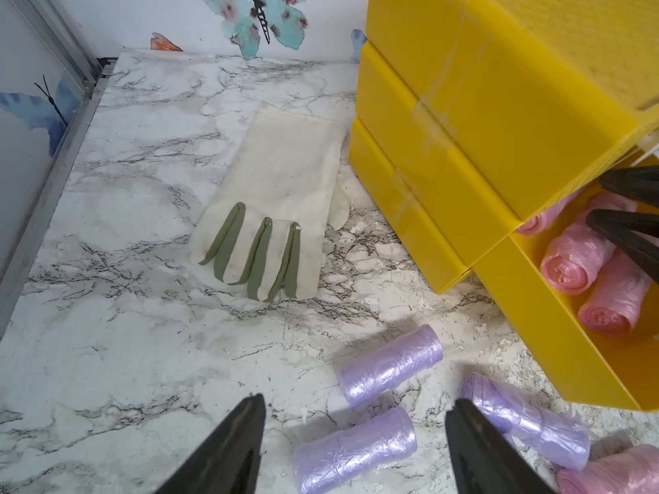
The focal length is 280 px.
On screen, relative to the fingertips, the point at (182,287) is higher.
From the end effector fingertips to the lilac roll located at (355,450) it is 16.7 centimeters.
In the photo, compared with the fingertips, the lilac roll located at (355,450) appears lower.
